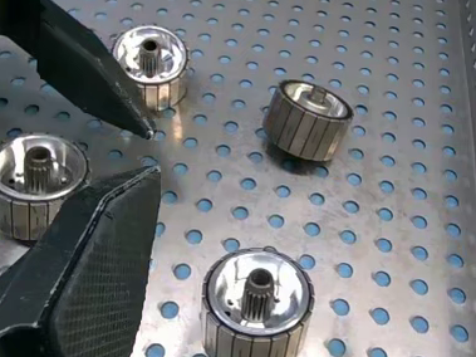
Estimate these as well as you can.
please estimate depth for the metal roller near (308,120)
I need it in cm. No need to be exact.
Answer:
20 centimeters.
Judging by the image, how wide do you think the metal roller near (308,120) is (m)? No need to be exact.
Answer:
0.03 meters.
